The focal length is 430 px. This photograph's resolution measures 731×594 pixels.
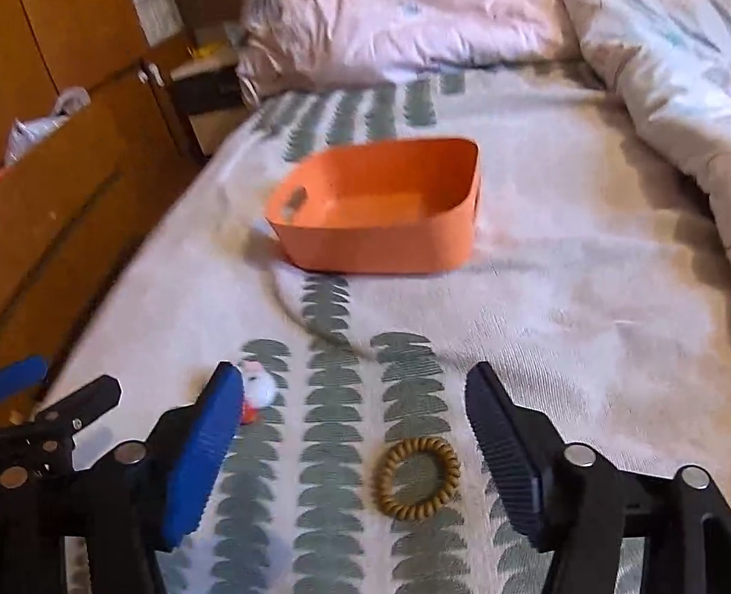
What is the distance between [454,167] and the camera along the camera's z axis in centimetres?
42.6

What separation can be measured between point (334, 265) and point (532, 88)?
46.2 cm

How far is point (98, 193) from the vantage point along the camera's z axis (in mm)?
977

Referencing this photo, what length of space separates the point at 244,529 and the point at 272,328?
18.3cm

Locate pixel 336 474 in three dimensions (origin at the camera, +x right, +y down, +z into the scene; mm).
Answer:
(-19, 122, 279)

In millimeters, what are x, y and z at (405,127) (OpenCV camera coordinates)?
(61, -248, 596)

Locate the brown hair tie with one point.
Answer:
(416, 476)

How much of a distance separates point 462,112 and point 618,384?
1.553 feet

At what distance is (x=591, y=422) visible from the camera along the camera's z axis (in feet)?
0.83

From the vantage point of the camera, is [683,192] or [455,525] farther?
[683,192]

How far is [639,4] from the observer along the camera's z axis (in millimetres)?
572

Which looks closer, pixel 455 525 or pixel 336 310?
pixel 455 525

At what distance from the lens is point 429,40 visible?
0.67 m

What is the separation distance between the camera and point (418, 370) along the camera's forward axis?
0.31 metres

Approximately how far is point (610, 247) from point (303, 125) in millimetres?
517

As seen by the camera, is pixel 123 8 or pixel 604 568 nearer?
pixel 604 568

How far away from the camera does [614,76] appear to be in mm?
539

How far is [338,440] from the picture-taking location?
0.979 ft
